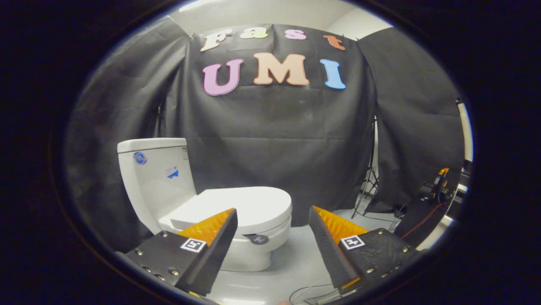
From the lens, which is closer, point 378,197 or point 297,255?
point 297,255

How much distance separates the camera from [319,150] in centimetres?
82.7

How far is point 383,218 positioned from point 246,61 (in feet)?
6.04

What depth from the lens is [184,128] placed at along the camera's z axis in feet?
2.54

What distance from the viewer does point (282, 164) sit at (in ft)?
2.75

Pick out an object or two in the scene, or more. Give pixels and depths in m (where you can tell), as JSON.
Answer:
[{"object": "small dark round tag", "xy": [258, 239]}, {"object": "tank", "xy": [154, 178]}, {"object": "light stand", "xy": [371, 178], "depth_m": 1.050}, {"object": "floor", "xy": [296, 258], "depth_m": 0.581}, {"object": "toilet", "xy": [177, 203], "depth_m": 0.454}, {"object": "black cloth wall", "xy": [274, 140], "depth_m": 0.823}]

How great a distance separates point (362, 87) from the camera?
752 millimetres

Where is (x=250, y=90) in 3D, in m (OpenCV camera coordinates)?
(-0.148, -0.490, 0.780)

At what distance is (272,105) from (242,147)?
0.35 meters

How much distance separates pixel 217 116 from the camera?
787 millimetres

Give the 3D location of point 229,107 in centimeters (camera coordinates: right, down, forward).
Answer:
(-28.1, -36.8, 79.4)

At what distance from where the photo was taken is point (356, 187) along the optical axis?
1.02 meters

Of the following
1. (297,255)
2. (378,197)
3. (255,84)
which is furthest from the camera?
(378,197)

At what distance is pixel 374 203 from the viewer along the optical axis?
97.5cm

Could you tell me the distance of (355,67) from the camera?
28.38 inches

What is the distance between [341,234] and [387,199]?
1315 mm

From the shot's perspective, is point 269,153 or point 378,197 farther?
point 378,197

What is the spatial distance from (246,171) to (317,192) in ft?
1.65
